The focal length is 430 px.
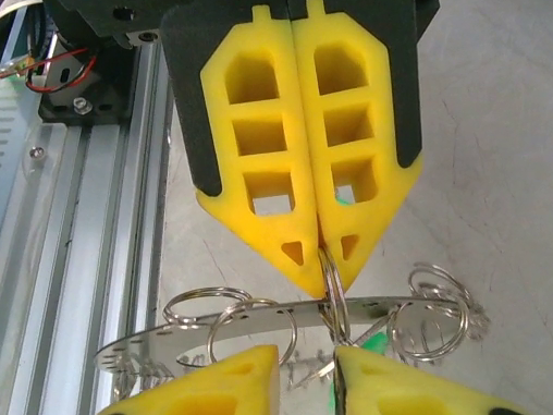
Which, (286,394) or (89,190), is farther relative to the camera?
(89,190)

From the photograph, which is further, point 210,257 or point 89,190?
point 89,190

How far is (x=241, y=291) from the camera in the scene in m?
0.282

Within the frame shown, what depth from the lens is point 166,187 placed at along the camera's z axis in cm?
32.1

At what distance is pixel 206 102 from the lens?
0.295 feet

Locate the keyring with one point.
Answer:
[152,338]

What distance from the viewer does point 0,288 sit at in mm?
285

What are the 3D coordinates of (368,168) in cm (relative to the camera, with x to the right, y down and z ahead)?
(2.2, -0.9, 9.9)

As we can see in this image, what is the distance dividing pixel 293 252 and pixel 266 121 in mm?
31

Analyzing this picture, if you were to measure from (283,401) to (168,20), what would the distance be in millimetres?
227

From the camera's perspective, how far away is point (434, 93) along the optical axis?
0.362 metres

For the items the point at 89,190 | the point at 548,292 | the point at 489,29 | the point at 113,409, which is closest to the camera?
the point at 113,409

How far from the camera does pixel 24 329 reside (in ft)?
0.899

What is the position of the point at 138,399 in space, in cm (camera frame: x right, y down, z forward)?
(-2.2, 3.1, 7.0)

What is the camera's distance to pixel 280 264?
0.099 metres

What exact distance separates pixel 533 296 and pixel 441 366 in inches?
3.32

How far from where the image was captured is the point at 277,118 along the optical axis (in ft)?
0.300
